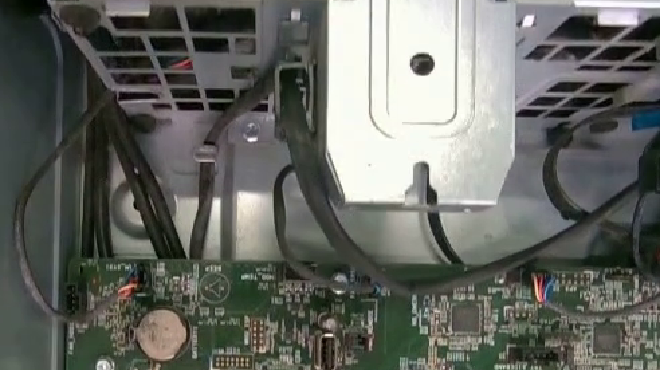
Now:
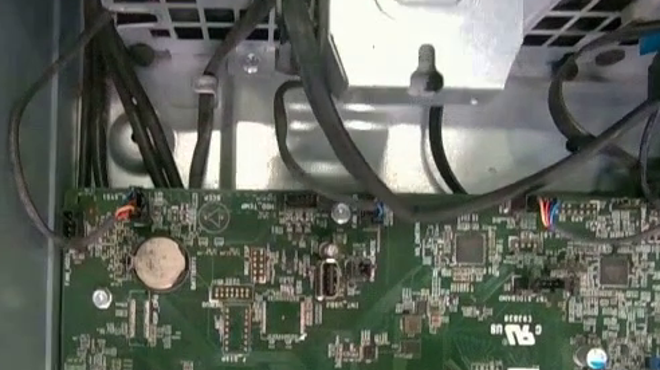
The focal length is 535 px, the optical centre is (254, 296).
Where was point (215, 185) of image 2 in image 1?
[216, 252]
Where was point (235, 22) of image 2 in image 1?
[235, 99]
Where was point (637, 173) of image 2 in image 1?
[630, 244]
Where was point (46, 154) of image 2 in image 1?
[50, 230]
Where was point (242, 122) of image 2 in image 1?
[242, 189]
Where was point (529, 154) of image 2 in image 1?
[524, 220]
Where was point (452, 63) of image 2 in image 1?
[446, 178]
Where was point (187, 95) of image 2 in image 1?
[188, 160]
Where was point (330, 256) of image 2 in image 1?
[328, 330]
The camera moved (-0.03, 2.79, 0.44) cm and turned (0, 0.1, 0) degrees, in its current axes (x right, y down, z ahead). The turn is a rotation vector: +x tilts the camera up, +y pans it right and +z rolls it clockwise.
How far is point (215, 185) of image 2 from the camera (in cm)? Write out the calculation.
Same point in image 1: (216, 252)
Lens distortion: small
With the camera's turn undone = (216, 252) rotated by (0, -0.1, 0) degrees = (215, 252)
Parallax in y = 252 − 185 = 67 px
Pixels from centre = 252 − 296 = -44 px
Depth = (focal length × move down − pixels from centre × move ahead) ÷ parallax = (535 × 2.79 − (-44) × 0.44) ÷ 67 = (1492.65 − (-19.36)) ÷ 67 = 1512.01 ÷ 67 = 22.6 cm
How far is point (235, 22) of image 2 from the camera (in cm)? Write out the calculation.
Same point in image 1: (235, 99)
Lens distortion: small
With the camera's turn undone = (235, 99) rotated by (0, -0.1, 0) degrees = (234, 99)
Parallax in y = 99 − 22 = 77 px
Pixels from centre = 99 − 296 = -197 px
Depth = (focal length × move down − pixels from centre × move ahead) ÷ parallax = (535 × 2.79 − (-197) × 0.44) ÷ 77 = (1492.65 − (-86.68)) ÷ 77 = 1579.33 ÷ 77 = 20.5 cm
